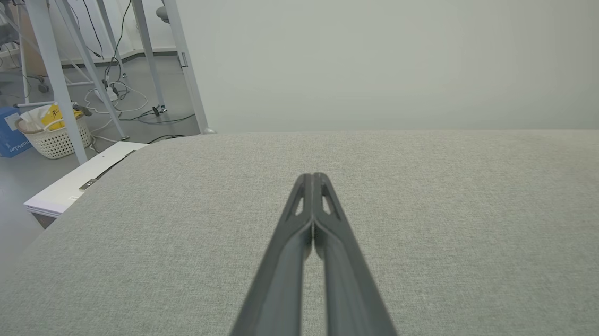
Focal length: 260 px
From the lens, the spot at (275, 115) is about 71.6cm away.
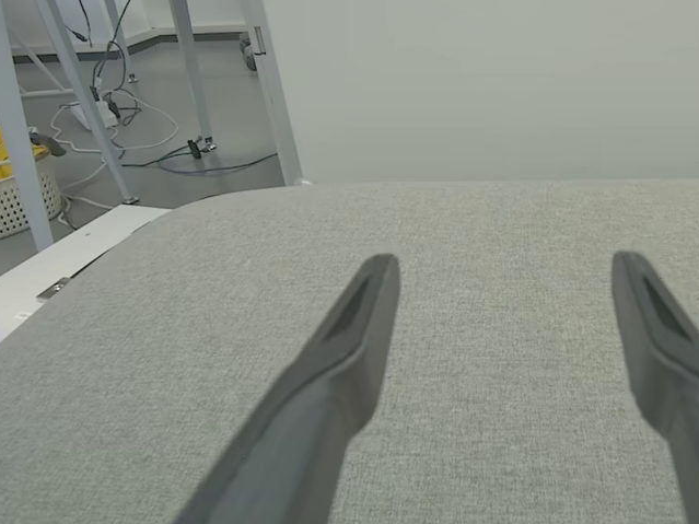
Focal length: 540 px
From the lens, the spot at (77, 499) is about 27.2cm away.
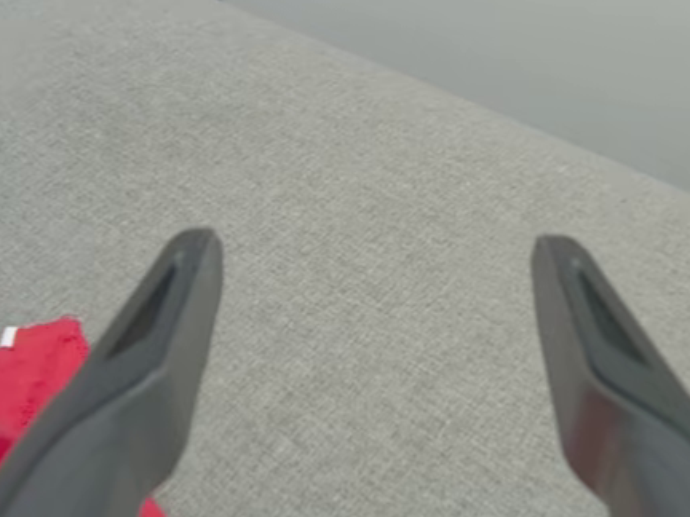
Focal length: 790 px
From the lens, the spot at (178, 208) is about 34.2cm away.
